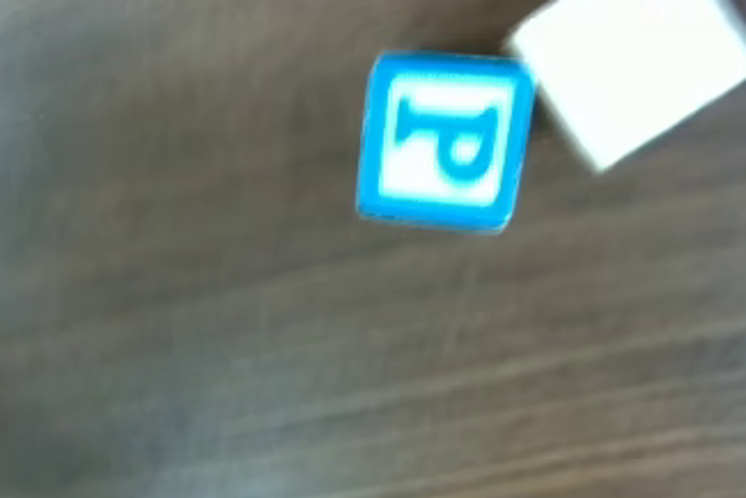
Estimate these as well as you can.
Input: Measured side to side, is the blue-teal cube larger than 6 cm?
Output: No.
